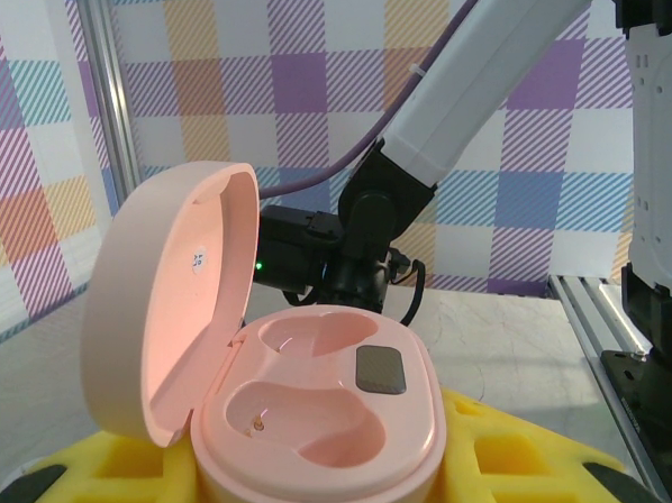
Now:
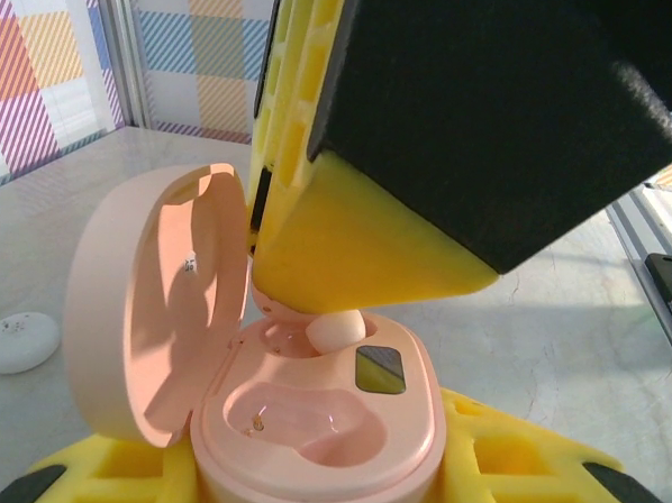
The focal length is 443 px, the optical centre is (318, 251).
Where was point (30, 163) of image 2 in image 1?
[47, 306]
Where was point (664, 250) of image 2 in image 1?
[618, 345]
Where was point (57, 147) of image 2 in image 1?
[71, 288]
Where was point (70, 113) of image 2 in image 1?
[83, 258]
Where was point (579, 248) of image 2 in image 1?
[539, 350]
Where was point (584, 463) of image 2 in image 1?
on the gripper
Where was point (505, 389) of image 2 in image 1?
hidden
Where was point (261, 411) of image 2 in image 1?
moved
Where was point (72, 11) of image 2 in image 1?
[88, 174]
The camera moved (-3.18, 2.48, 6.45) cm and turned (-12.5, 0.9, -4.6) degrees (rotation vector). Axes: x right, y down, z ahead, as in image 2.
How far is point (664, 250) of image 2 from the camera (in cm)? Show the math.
Match in image 1: (618, 345)
Lens distortion: small
With the camera's turn undone = (618, 345) rotated by (12.5, -0.9, 4.6) degrees = (596, 269)
Parallax in x = 596 - 664 = -68 px
Pixels from centre = 596 - 318 = 278 px
Depth = (focal length * move right - pixels from centre * move ahead) / parallax = (443 * (-3.18) - 278 * 6.45) / (-68) = (-1408.74 - 1793.1) / (-68) = -3201.84 / (-68) = 47.1 cm
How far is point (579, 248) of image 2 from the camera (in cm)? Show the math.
Match in image 1: (539, 350)
Lens distortion: small
With the camera's turn undone = (539, 350) rotated by (12.5, -0.9, 4.6) degrees = (520, 268)
Parallax in x = 520 - 579 = -59 px
Pixels from centre = 520 - 318 = 202 px
Depth = (focal length * move right - pixels from centre * move ahead) / parallax = (443 * (-3.18) - 202 * 6.45) / (-59) = (-1408.74 - 1302.9) / (-59) = -2711.64 / (-59) = 46.0 cm
